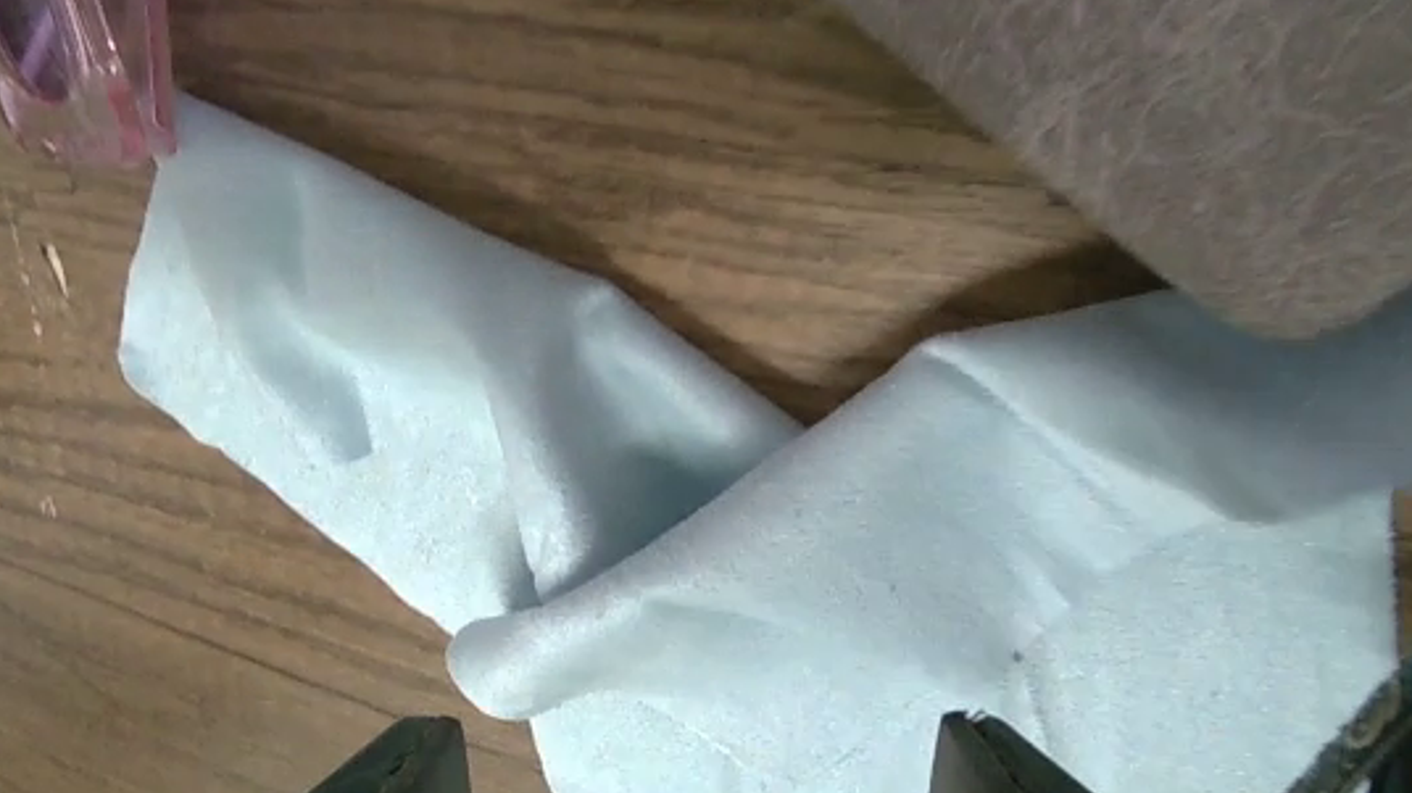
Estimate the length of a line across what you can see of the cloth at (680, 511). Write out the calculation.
True size ≈ 20.1 cm
Endpoints: (199, 437), (1391, 622)
Size in pixels = √((1391 − 199)² + (622 − 437)²) = 1206 px
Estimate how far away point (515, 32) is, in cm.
14.6
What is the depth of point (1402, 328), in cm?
11.1
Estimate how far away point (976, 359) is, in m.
0.12
